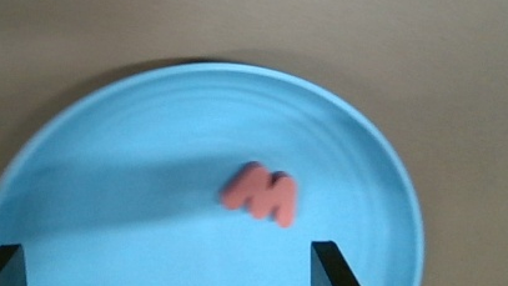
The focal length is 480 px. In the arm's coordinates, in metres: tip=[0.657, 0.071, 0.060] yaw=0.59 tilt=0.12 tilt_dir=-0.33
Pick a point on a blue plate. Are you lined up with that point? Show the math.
Blue plate: at (152, 277)
Where the gripper would land: (167, 177)
Offset right in the picture ~ -0.008 m
Offset up in the picture ~ -0.052 m
Picture right, in the arm's axes = (cos(yaw), sin(yaw)) = (cos(0.59), sin(0.59)) = (0.831, 0.556)
Picture up, in the arm's axes = (-sin(yaw), cos(yaw)) = (-0.556, 0.831)
Move = offset right * picture right + offset up * picture up = -0.008 * (0.831, 0.556) + (-0.052) * (-0.556, 0.831) = (0.022, -0.048) m
Goal = tip + move = (0.657, 0.071) + (0.022, -0.048) = (0.679, 0.023) m
Distance to move = sqrt(0.022**2 + (-0.048)**2) = 0.053 m
Lined up (within 0.02 m)? 0.053 >= 0.02, so no
